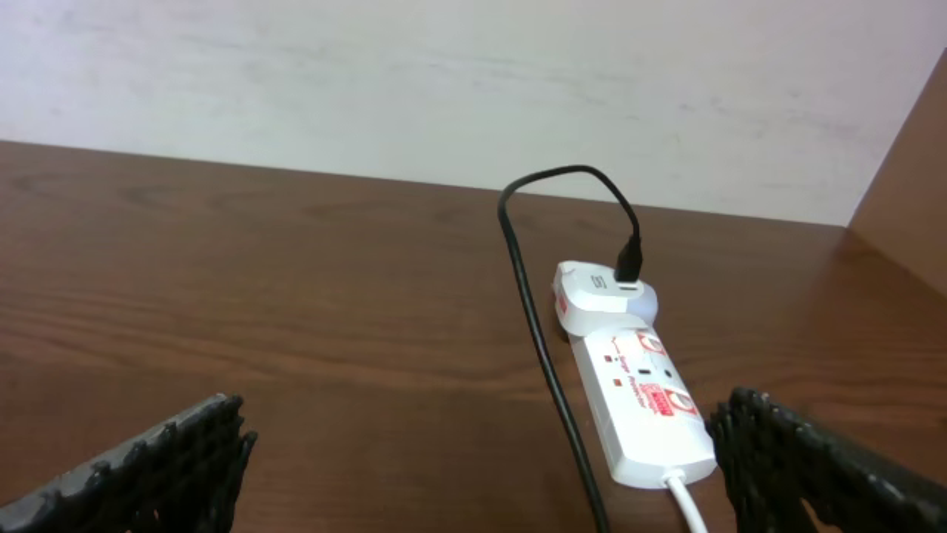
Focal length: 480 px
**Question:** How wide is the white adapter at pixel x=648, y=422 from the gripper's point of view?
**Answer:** 59 mm

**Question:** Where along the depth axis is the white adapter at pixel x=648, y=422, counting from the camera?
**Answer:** 275 mm

